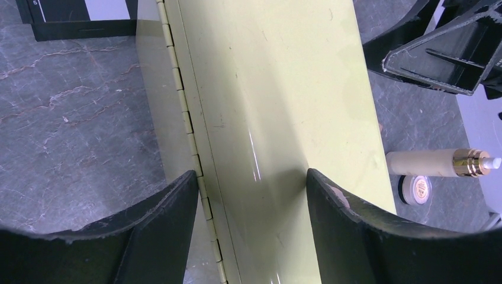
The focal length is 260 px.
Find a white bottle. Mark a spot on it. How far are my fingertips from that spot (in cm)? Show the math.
Where the fingertips would meet: pixel (251, 174), depth ≈ 14.9 cm
White bottle: pixel (452, 163), depth ≈ 37.1 cm
Ahead = object depth - fingertip depth = 37.1 - 14.9 = 22.2 cm
Right of the fingertips ≈ 29.1 cm
Down from the fingertips ≈ 1.1 cm
Distance = √(ahead² + right² + down²) = √(22.2² + 29.1² + 1.1²) = 36.6 cm
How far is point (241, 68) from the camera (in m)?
0.140
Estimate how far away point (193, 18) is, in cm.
14.5
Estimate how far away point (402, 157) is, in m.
0.441
